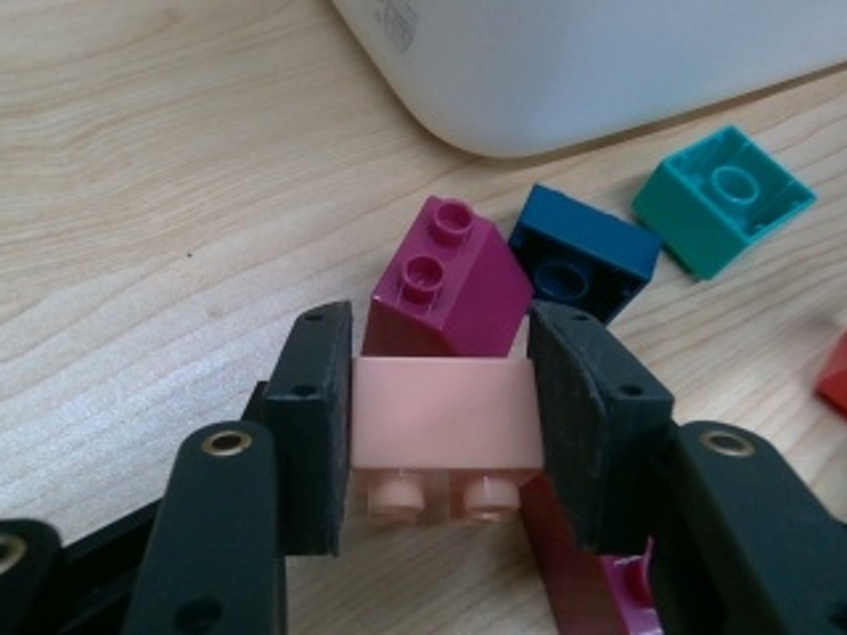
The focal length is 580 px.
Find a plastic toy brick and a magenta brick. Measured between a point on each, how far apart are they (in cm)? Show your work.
Plastic toy brick: at (583, 252), depth ≈ 12.7 cm
Magenta brick: at (451, 297), depth ≈ 11.7 cm
Difference in the image plane ≈ 3.2 cm
Depth difference = 12.7 - 11.7 = 1.0 cm
Total distance = √(difference in the image plane² + depth difference²) = √(3.2² + 1.0²) = 3.4 cm
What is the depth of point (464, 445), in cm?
8.4
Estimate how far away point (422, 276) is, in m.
0.119
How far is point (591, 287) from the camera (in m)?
0.130
